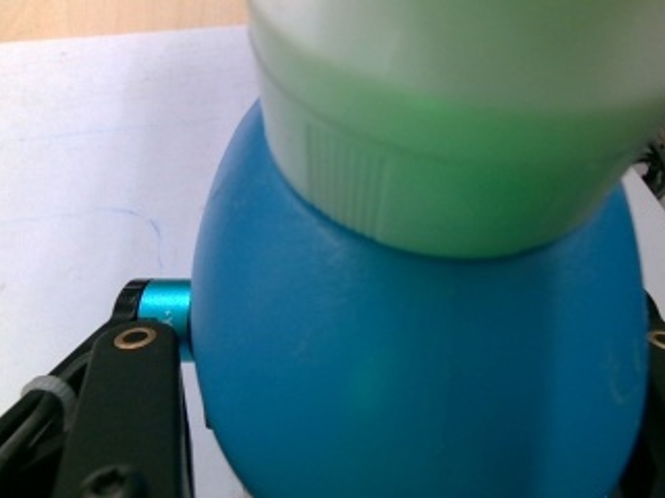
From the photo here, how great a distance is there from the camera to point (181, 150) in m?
0.298

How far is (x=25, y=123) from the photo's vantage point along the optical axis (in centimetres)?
31.1

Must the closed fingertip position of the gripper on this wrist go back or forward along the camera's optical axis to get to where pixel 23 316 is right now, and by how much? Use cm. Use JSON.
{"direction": "forward", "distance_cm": 11.5}

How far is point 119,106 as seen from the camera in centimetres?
32.2

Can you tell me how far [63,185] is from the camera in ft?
0.917

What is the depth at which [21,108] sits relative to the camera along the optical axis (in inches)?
12.59

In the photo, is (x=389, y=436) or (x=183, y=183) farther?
(x=183, y=183)

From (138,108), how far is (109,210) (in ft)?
0.308

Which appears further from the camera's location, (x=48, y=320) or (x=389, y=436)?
(x=48, y=320)

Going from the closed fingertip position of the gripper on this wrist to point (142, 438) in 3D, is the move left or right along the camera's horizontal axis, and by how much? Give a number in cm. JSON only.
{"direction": "left", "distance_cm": 3.5}

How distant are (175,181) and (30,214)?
0.085 m

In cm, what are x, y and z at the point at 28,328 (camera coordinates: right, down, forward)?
(-15.2, 4.0, 22.5)

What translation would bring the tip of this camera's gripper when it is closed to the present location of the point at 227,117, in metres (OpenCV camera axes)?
(-0.084, -0.100, 0.204)

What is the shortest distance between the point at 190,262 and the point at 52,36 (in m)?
0.272

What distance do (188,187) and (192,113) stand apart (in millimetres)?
72

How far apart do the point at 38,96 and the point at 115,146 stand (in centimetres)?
8.7

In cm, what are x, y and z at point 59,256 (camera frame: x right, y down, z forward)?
(-15.2, 0.4, 25.0)

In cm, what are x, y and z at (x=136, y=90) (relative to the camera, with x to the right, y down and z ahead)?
(-14.6, -11.8, 33.4)

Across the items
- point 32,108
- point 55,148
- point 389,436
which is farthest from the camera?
point 32,108

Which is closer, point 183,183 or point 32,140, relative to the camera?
point 183,183

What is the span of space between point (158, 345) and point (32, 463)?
0.024 meters

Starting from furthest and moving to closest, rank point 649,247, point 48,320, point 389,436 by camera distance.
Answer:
point 649,247 → point 48,320 → point 389,436

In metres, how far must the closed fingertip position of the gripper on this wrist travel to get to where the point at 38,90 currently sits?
0.339

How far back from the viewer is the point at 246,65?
1.155ft

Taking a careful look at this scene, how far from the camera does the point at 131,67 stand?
1.144ft

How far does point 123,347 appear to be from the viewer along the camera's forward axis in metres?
0.078

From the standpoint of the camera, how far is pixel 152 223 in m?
0.264
